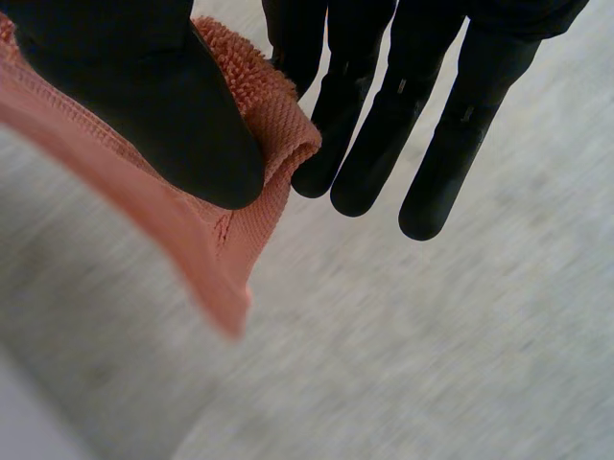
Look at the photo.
more distant of pixel (366, 356) / pixel (241, 31): pixel (241, 31)
pixel (581, 267) depth from viewpoint (millimetres): 491
line length pixel (581, 267) to pixel (241, 31) (millimetres): 585
pixel (190, 350) depth (millimetres): 482
